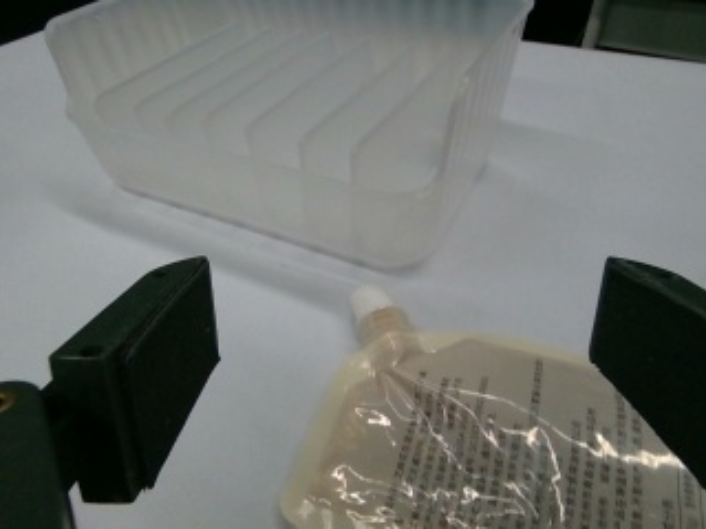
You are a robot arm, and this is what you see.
I need to know: is the pouch at (490, 439) nearer the camera than the point at (426, 29) is? Answer yes or no.
Yes
For this image, is the camera closer to the point at (133, 58) or not, when compared with the point at (543, 54)? Answer yes or no.
Yes
More than 30 centimeters between the camera and the point at (402, 380)? Answer yes or no.
No
Identify whichever of the point at (140, 435) and the point at (223, 274) lies farther from the camera.
The point at (223, 274)
Estimate how far from the lens the point at (245, 358) is. Round it.
20 centimeters
How far is it from the point at (245, 358) over to the pouch at (490, 439)? Round it.
10 centimeters
